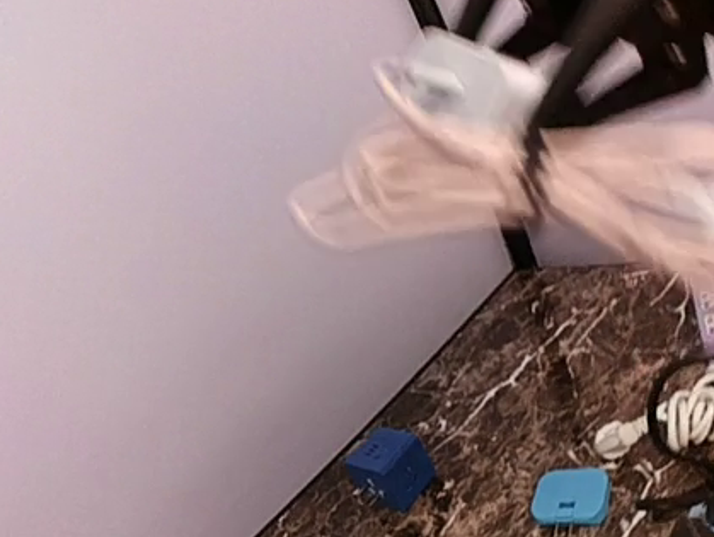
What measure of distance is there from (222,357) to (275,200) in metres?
0.197

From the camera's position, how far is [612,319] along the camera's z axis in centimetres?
69.1

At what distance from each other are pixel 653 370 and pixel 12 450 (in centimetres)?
65.7

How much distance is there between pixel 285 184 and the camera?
2.326 feet

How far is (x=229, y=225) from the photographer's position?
2.153ft

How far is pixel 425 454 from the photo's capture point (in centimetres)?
57.0

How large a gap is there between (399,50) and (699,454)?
0.698 m

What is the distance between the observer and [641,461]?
0.466 metres

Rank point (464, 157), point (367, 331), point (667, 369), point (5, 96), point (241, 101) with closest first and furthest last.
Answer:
point (464, 157)
point (5, 96)
point (667, 369)
point (241, 101)
point (367, 331)

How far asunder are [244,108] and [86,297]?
0.291 meters

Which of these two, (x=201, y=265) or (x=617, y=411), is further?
(x=201, y=265)

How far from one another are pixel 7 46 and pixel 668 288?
2.708ft

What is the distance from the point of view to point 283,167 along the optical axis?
70.8 cm

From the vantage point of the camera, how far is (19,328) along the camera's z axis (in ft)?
1.624

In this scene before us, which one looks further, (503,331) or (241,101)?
(503,331)

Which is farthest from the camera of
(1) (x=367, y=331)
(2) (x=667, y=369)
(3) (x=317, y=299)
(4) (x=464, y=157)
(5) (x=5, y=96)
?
(1) (x=367, y=331)

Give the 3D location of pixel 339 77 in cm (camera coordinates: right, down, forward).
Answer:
(-2.5, -26.2, 77.8)

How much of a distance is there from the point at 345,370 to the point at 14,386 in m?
0.408

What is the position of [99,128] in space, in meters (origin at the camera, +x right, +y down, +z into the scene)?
(-0.269, -0.145, 0.560)

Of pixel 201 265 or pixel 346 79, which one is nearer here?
pixel 201 265

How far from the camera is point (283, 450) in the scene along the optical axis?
675mm

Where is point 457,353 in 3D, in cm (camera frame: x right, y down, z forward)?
(13.8, 11.8, 79.4)

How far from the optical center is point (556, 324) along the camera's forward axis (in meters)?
0.742
